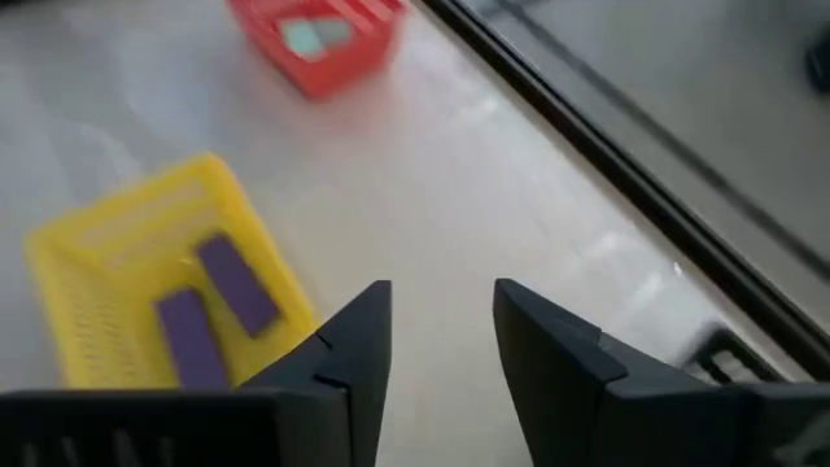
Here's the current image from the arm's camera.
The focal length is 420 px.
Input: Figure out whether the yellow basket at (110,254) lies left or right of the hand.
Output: left
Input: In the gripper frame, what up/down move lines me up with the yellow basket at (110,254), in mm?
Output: 52 down
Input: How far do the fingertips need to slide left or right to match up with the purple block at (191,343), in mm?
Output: 142 left
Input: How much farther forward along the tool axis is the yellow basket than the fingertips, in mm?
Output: 149
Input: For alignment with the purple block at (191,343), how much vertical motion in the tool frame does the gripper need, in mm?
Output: 94 down
